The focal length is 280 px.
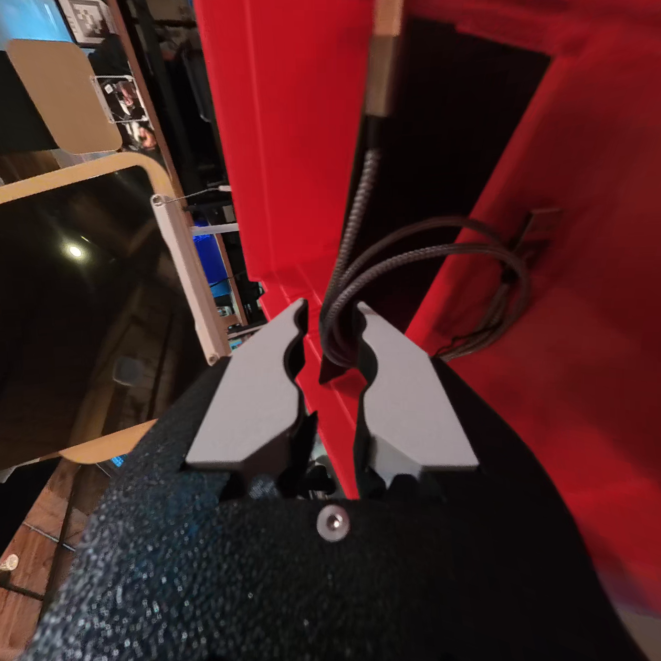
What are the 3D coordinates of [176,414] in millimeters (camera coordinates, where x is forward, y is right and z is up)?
(74, -41, -22)

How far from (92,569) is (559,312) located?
0.171 meters

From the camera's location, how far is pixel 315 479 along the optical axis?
1.771 ft

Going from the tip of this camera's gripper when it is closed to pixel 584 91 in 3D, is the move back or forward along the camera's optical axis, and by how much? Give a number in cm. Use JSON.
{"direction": "back", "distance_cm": 5.5}

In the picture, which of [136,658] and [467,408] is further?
[467,408]

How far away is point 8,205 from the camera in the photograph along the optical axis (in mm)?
320

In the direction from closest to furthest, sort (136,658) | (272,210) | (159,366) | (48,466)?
(136,658) → (272,210) → (159,366) → (48,466)

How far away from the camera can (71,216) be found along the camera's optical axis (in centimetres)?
32.4

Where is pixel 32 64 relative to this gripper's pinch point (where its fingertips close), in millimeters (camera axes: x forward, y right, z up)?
(853, -1079, 949)

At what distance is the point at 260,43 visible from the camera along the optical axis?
0.522 feet

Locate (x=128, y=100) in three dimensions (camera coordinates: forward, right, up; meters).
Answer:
(1.221, -0.891, 1.014)

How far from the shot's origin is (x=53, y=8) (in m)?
2.253

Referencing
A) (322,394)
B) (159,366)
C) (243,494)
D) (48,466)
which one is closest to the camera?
(243,494)

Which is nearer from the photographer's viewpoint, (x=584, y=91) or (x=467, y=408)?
(x=467, y=408)

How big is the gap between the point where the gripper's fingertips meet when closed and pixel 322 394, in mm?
92

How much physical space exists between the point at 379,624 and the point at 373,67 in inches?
4.43

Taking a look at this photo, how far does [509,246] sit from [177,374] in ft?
1.144

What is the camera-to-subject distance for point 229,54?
6.27 inches

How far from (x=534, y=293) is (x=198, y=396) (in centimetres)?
15.0

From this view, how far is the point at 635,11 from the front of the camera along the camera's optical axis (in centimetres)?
7.4

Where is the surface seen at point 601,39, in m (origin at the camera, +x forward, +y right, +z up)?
(0.087, 0.085, 0.091)

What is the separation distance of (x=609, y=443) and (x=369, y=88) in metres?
0.167

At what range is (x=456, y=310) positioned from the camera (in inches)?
7.06

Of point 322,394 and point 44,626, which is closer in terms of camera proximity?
point 44,626

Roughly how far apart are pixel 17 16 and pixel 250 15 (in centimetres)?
395.5

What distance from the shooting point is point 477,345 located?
163mm

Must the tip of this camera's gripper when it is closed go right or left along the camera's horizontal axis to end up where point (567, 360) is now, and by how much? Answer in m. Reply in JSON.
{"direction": "right", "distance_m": 0.109}
